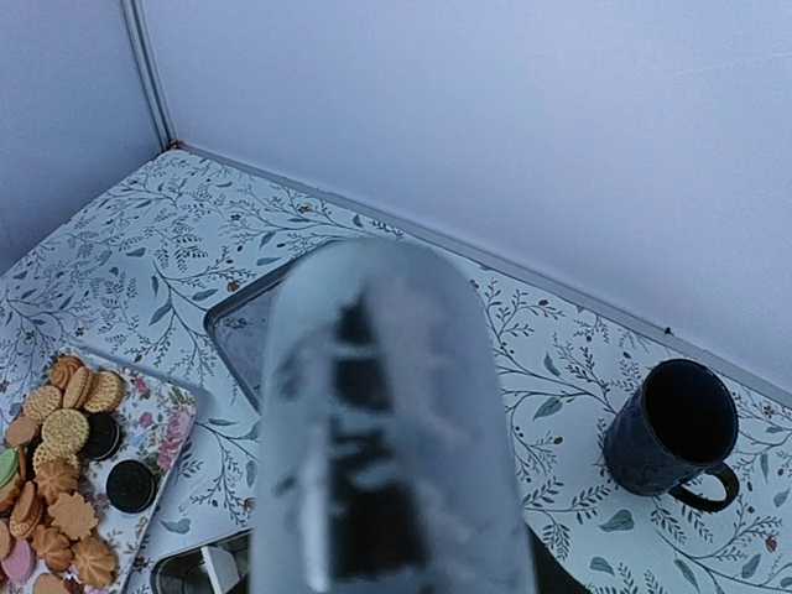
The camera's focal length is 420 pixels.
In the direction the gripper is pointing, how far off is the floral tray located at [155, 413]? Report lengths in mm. around 192 mm
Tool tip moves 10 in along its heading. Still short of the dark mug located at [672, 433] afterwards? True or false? false
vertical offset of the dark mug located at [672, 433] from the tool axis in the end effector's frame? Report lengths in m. down by 0.147 m
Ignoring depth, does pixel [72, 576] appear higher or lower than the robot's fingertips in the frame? lower
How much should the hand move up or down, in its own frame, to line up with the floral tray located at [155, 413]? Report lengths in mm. down by 152 mm
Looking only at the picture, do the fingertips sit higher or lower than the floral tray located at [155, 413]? lower
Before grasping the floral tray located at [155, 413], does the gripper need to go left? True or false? true
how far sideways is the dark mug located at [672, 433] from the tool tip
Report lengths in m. right by 0.236 m
